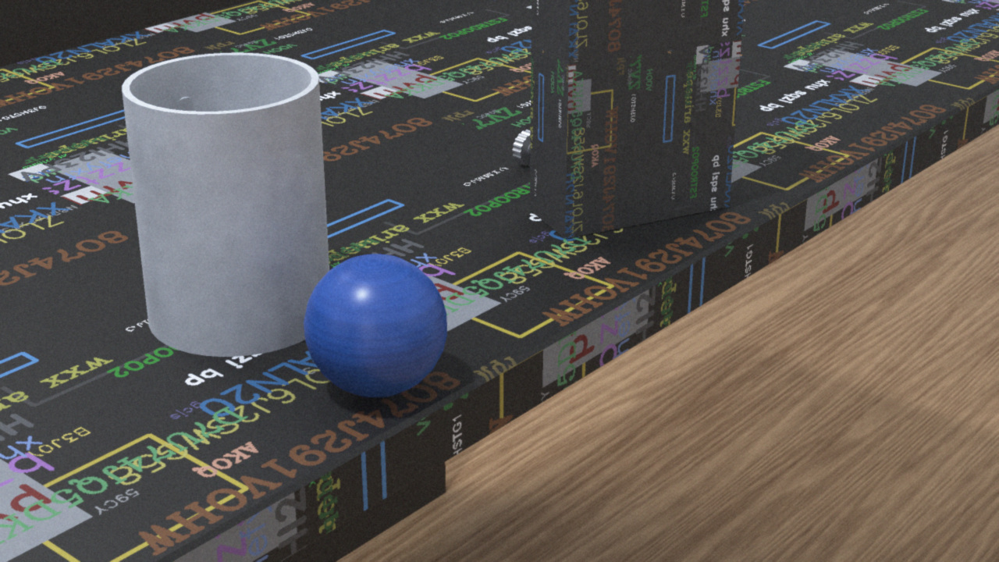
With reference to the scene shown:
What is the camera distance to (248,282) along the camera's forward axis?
62.1 centimetres

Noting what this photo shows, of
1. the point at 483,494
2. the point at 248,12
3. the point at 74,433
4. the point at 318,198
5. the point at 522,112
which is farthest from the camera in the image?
the point at 483,494

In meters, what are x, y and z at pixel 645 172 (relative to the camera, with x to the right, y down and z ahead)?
(0.072, -0.054, 0.747)

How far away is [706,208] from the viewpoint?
77.2 centimetres

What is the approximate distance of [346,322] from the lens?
57.2 cm

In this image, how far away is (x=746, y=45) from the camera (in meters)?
1.036

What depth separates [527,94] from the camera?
0.943 meters

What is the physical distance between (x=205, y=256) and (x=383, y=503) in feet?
3.882

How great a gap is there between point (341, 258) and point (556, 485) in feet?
3.892

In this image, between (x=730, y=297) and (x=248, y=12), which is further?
(x=730, y=297)

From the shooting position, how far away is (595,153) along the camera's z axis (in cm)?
72.9

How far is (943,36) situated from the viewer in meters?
1.056

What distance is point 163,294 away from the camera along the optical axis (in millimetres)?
632

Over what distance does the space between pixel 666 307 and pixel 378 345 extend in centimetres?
19.0

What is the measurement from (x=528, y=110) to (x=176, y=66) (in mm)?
308

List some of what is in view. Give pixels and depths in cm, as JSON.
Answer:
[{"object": "ball", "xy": [375, 325], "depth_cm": 57.0}]

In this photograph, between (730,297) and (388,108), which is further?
(730,297)

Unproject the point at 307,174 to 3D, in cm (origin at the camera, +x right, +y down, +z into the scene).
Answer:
(-7.9, -4.4, 62.2)
